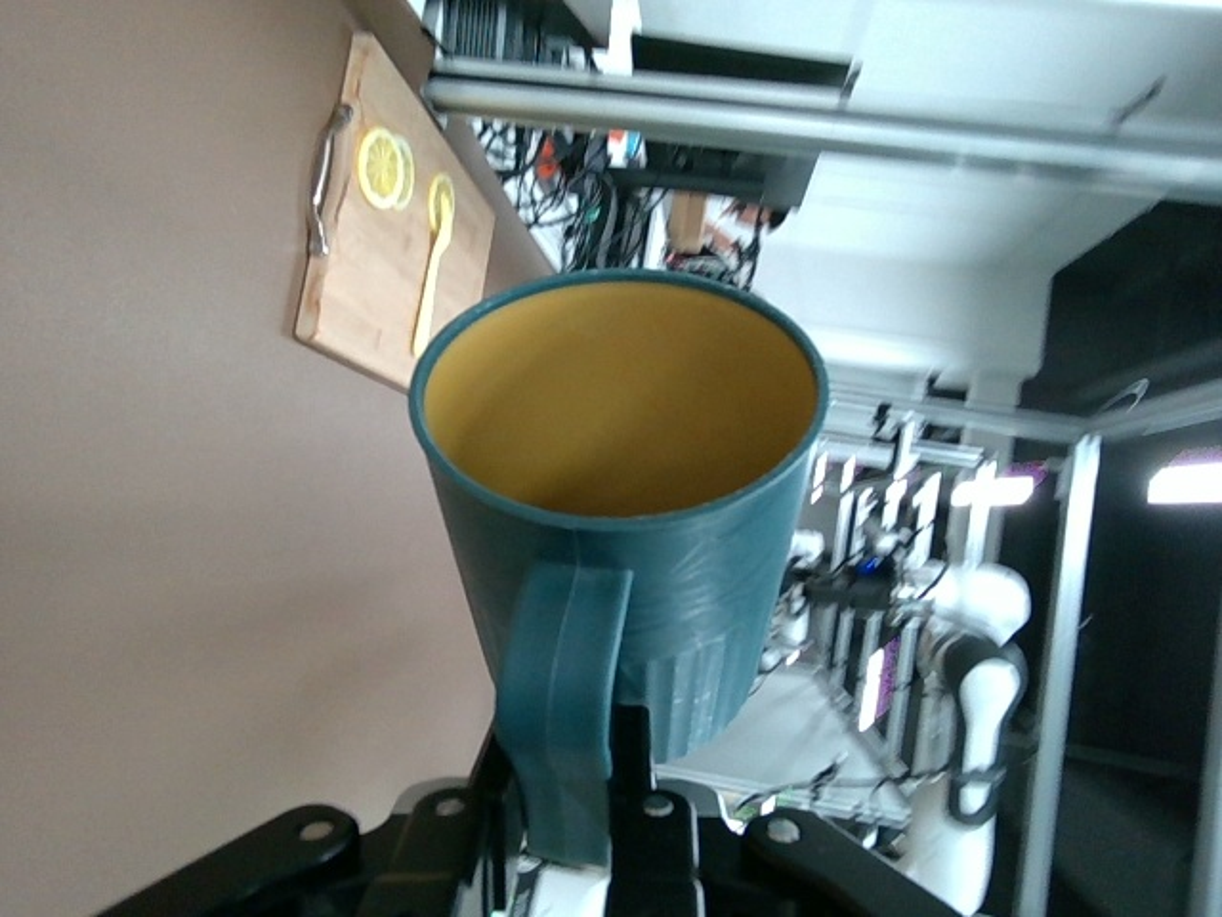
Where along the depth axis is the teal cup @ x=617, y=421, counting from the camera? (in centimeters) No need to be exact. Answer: Depth: 19 cm.
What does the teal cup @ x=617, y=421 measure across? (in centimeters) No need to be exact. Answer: I'd put it at 7 cm.
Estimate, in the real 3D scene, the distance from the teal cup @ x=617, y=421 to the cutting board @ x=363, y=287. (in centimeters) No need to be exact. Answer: Estimated: 48 cm.
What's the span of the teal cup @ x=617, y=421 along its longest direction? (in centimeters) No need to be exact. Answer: It's about 11 cm long.
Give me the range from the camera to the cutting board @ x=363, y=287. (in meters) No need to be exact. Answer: 0.60 m or so.
